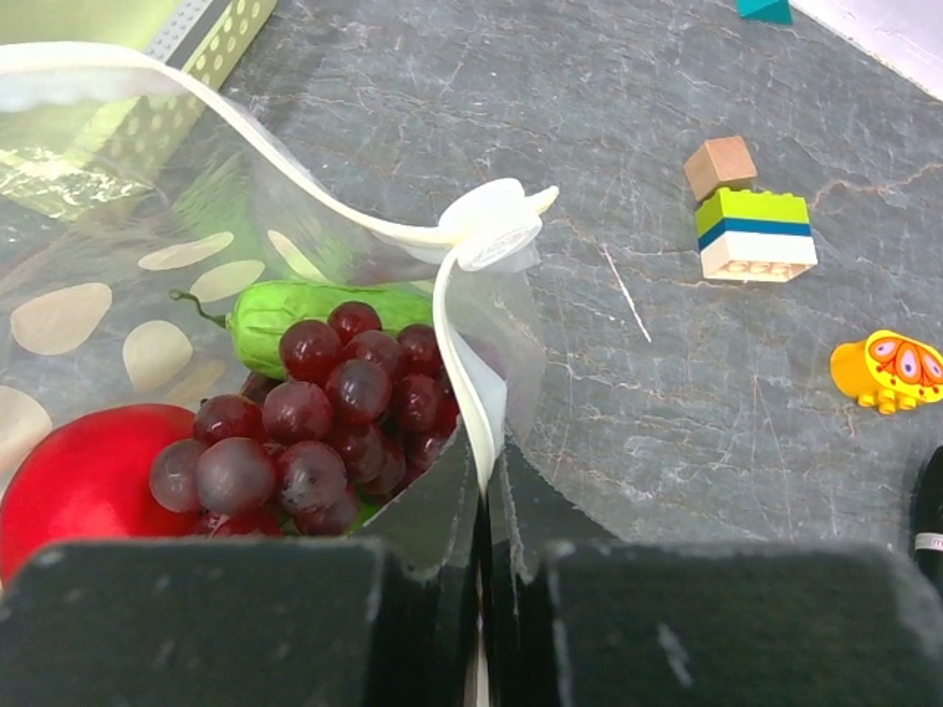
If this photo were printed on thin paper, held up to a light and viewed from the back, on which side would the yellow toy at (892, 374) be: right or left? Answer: left
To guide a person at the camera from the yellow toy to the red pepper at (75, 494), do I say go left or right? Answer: left
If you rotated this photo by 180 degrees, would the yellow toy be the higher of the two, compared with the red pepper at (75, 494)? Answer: no
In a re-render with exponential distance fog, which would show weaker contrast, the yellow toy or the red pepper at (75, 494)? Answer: the yellow toy
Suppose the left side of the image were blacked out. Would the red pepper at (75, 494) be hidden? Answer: yes
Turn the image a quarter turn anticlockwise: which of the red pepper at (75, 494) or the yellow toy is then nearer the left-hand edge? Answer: the yellow toy
